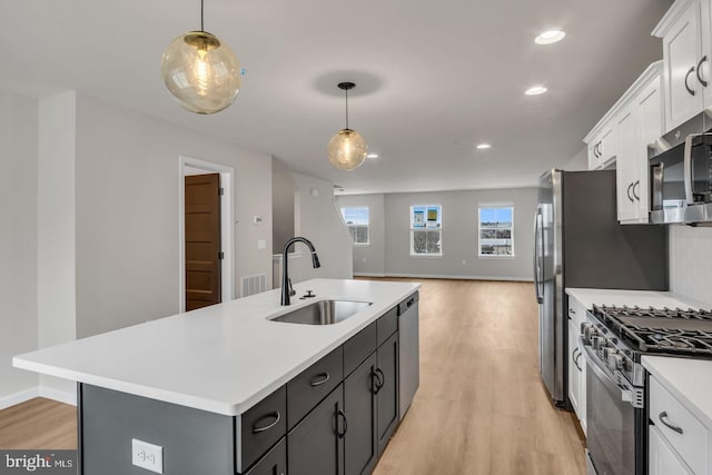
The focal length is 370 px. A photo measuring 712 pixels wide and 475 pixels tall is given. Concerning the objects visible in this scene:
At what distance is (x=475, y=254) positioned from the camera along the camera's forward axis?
10.1m

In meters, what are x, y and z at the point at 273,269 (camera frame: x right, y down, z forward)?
(-1.28, 0.50, 5.71)

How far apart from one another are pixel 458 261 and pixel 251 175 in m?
6.88

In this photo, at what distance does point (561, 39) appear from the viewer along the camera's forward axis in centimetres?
221

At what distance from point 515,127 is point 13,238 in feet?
16.0

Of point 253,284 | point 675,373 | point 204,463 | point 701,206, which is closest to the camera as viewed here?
point 204,463

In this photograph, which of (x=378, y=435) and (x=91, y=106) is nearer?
(x=378, y=435)

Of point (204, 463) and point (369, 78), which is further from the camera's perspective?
point (369, 78)

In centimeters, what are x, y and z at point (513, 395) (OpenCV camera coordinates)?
(131, 131, 307)

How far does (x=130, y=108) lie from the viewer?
3.42 metres

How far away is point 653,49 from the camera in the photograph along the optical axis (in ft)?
7.61

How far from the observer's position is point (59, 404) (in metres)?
3.05

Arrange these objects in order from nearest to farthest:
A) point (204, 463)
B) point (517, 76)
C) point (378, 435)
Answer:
point (204, 463) → point (378, 435) → point (517, 76)

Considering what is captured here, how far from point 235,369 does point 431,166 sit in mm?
5756

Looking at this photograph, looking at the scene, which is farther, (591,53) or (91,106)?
(91,106)

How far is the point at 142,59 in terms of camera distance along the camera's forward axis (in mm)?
2467

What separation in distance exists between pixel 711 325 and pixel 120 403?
2.39 meters

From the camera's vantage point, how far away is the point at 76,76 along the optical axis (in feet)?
8.91

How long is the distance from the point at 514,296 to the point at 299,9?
7100mm

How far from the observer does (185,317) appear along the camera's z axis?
6.23 feet

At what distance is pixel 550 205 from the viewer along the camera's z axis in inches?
113

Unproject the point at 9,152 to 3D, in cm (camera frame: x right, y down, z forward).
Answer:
(-283, -69, 302)

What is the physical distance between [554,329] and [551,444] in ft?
2.68
